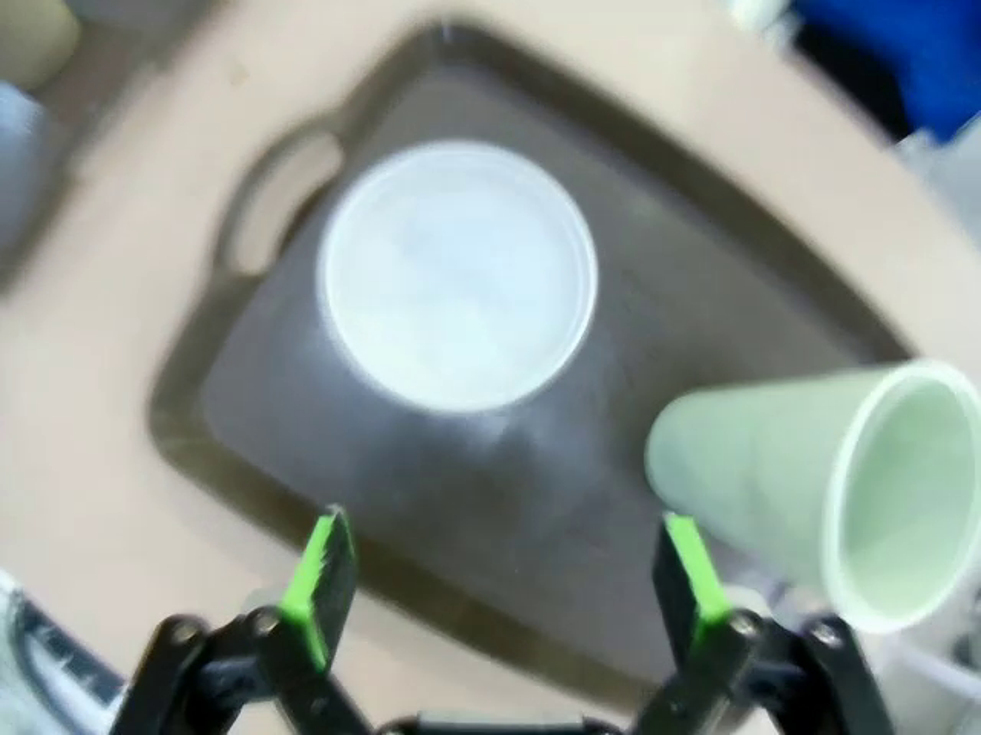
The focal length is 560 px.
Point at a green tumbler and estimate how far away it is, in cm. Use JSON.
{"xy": [813, 476], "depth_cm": 14.2}
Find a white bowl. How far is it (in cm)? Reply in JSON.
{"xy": [457, 274], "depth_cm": 25.1}
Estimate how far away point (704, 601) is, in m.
0.099
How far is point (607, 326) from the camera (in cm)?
28.6
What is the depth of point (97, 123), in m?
0.252
